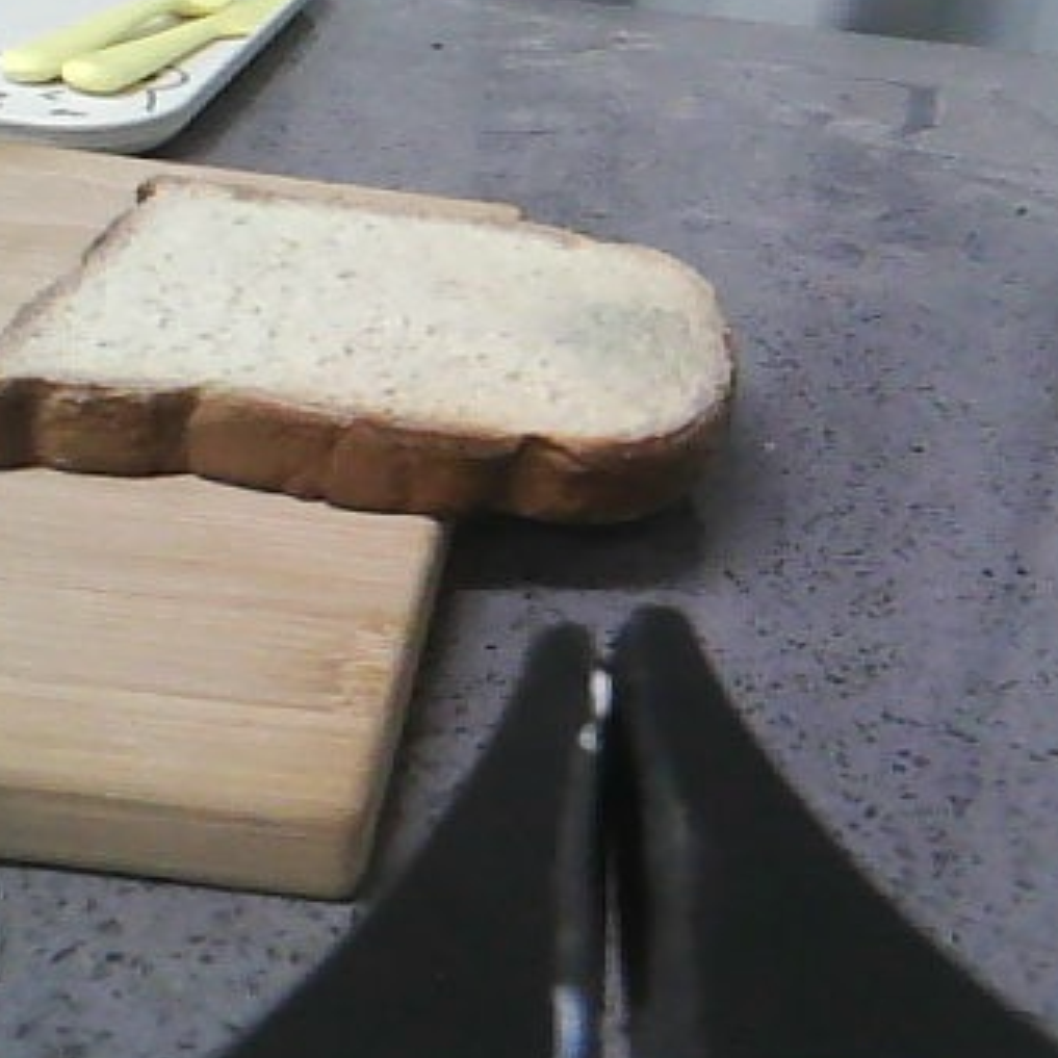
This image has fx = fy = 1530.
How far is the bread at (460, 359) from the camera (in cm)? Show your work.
True size ≈ 13.8 cm
Edges: (17, 312), (731, 388)
Size in pixels = √((731 - 17)² + (388 - 312)²) = 718 px
Distance from the camera = focal length × true size / size in pixels = 1530 × 13.8 / 718 = 29.4 cm
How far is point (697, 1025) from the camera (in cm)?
6.5
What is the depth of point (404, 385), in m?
0.286
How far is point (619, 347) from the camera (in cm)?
31.3
